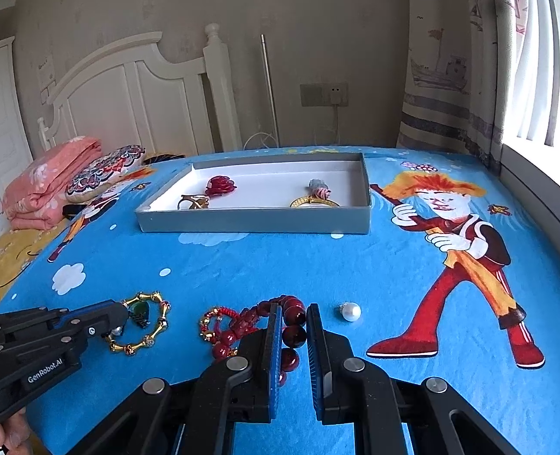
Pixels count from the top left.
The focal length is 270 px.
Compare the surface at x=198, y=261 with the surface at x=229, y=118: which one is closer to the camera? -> Of the surface at x=229, y=118 and the surface at x=198, y=261, the one nearer the lens is the surface at x=198, y=261.
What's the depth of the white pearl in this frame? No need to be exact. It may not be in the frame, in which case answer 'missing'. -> From where the picture was taken, the white pearl is about 0.18 meters away.
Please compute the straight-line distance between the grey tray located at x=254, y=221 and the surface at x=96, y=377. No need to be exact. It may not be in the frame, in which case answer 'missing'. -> The surface at x=96, y=377 lies at a distance from the grey tray located at x=254, y=221 of about 0.22 meters.
